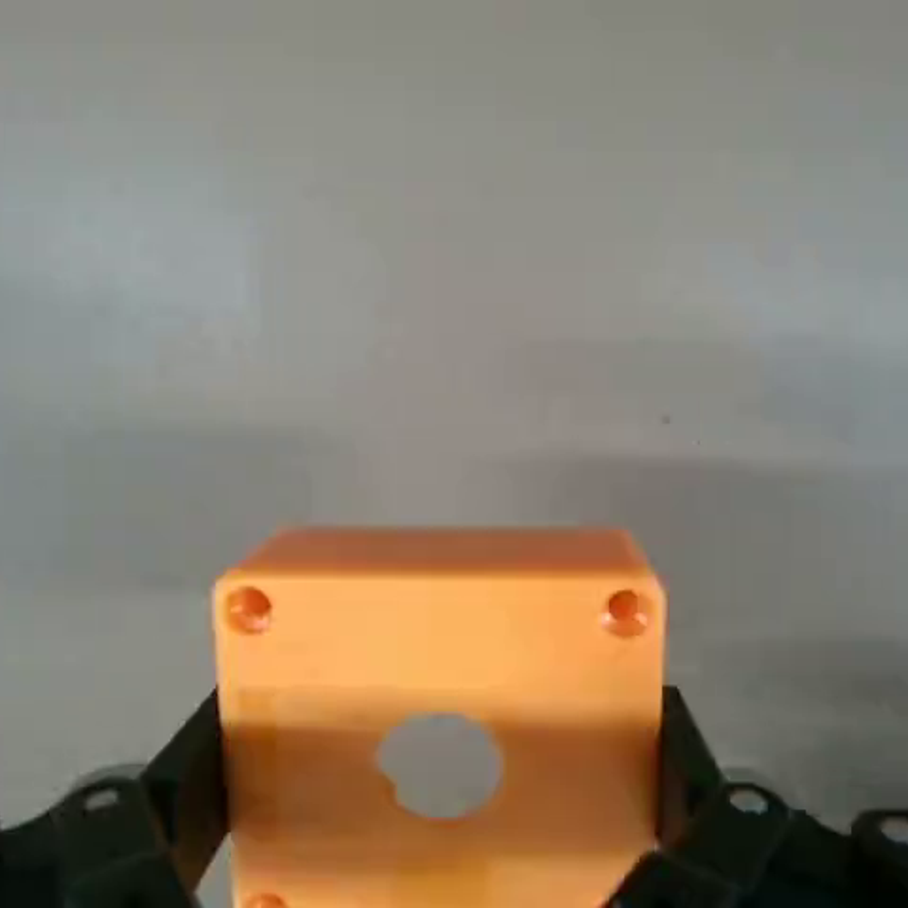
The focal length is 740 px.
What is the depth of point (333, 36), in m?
0.302
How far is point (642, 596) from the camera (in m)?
0.122
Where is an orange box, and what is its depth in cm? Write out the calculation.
Location: (350, 632)
Edges: (222, 718), (659, 718)
Size in the image = 659 - 222 = 437 px
True size ≈ 7.5 cm
Depth = focal length · true size / size in the image = 740 · 7.5 / 437 = 12.7 cm
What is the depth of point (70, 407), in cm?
32.7
